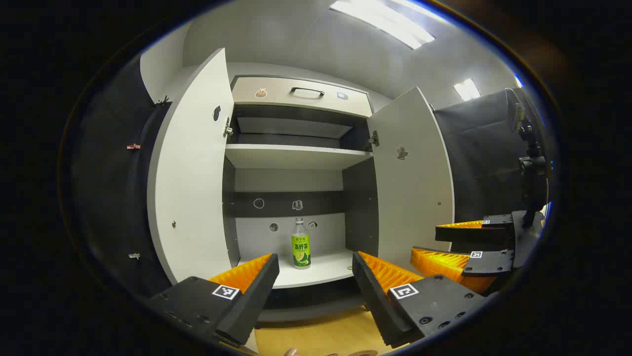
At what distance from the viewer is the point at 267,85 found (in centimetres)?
44.2

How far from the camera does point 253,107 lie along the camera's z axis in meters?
0.440

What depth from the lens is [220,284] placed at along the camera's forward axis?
0.252 feet

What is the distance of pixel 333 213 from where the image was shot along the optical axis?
2.356 ft

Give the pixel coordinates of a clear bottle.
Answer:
[300, 244]

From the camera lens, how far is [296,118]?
555mm

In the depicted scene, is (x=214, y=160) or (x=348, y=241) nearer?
(x=214, y=160)

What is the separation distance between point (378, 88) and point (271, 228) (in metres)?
2.452

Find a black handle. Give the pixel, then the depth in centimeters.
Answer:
(307, 90), 48.3 centimeters

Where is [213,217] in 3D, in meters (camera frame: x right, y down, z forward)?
(-0.220, 0.092, 0.279)

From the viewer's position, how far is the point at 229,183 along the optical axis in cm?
51.9

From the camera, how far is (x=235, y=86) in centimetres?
40.2

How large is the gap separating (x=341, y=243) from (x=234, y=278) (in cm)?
69.8

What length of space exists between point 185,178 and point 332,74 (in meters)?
2.294

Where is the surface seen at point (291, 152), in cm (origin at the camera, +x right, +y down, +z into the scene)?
(-7.7, -9.9, 48.3)

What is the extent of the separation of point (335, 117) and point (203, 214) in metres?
0.542

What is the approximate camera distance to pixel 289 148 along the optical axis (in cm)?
45.9

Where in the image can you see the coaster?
(363, 353)

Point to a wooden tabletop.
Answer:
(316, 336)

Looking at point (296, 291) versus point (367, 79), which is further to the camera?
point (367, 79)

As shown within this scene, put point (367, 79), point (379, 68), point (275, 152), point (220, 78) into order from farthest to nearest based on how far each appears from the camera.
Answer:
1. point (367, 79)
2. point (379, 68)
3. point (275, 152)
4. point (220, 78)
